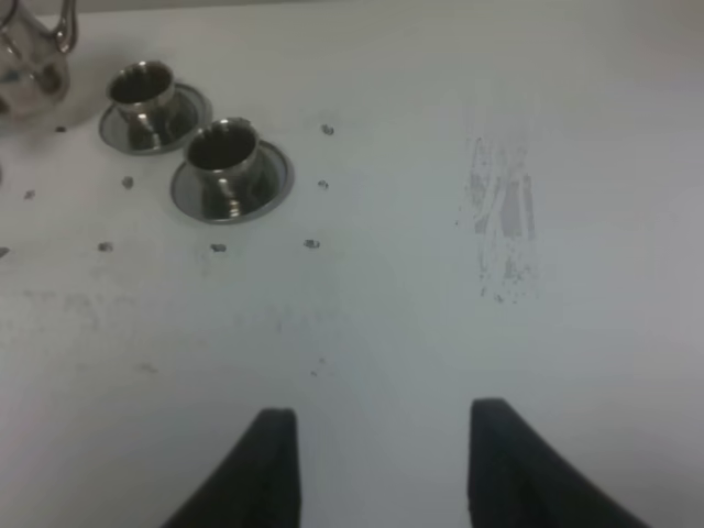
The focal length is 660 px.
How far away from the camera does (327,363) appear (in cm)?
42.1

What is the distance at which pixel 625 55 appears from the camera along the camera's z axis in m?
0.60

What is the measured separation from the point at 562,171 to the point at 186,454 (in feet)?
1.11

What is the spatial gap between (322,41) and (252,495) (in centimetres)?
62.9

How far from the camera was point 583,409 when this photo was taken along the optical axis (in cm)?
38.5

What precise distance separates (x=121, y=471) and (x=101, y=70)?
0.43m

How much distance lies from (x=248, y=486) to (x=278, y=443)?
12 millimetres

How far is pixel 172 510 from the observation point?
371 mm

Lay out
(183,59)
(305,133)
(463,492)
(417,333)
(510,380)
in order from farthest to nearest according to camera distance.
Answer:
1. (183,59)
2. (305,133)
3. (417,333)
4. (510,380)
5. (463,492)

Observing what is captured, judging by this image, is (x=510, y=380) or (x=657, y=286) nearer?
(x=510, y=380)

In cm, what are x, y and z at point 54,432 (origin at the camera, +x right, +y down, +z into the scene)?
(-18.0, 10.0, 40.9)

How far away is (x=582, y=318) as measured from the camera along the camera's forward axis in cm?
42.5

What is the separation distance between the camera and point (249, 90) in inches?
24.38

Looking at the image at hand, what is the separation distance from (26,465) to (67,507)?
0.04 meters

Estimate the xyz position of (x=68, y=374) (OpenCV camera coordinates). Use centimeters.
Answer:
(-18.3, 6.9, 43.6)

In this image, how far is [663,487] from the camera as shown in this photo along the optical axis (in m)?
0.35

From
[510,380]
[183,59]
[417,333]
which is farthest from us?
[183,59]

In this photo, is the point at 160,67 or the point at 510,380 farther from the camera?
the point at 160,67

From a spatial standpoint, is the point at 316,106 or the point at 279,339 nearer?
the point at 279,339

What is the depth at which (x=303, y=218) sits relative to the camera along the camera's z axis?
50.6 centimetres

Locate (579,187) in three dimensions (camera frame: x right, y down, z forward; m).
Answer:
(0.171, -0.060, 0.497)

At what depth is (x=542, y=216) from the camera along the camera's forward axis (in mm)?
482

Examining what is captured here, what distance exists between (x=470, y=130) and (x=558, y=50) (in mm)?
138
